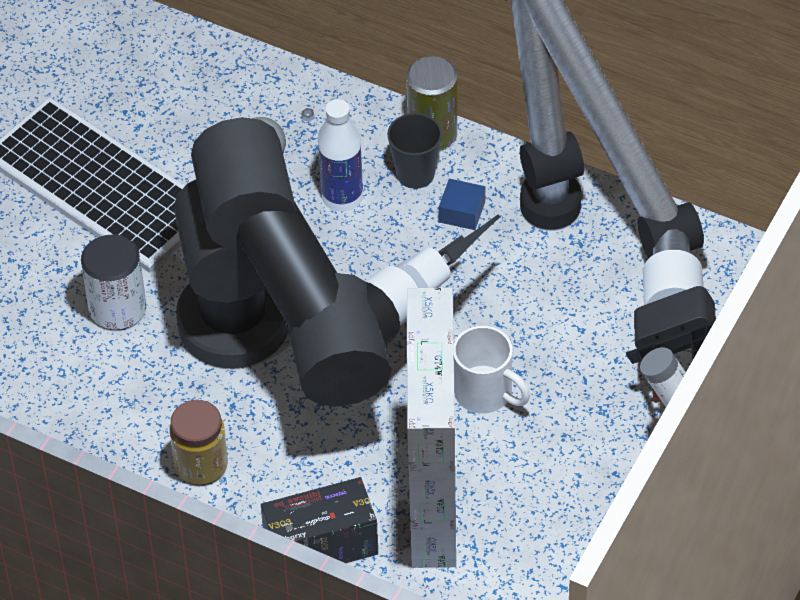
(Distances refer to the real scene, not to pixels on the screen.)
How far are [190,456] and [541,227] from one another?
0.590 m

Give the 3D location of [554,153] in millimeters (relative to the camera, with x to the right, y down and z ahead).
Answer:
(196, -186, 4067)

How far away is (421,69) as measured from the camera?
4.161m

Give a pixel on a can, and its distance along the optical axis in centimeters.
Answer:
[434,94], 414.0 centimeters

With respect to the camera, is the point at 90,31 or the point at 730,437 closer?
the point at 730,437

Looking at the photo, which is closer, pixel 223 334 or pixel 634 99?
pixel 223 334

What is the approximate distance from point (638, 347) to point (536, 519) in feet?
0.806

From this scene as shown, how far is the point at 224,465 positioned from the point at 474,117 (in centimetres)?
134.9

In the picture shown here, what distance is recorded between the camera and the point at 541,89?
401.8 cm

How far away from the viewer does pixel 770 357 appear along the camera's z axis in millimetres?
3730

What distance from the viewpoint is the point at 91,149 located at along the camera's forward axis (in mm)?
4228

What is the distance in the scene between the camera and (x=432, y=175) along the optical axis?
4191mm

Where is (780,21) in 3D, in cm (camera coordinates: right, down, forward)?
(62.3, -45.6, 523.8)

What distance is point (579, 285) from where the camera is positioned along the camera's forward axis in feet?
13.439

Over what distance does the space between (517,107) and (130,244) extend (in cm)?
126.6

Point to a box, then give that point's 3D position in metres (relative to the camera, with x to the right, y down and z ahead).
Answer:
(327, 520), at (-0.086, 0.262, 3.795)

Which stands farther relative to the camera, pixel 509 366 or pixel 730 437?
pixel 509 366

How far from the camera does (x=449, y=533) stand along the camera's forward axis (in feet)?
12.410

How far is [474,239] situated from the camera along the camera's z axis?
393.6 cm
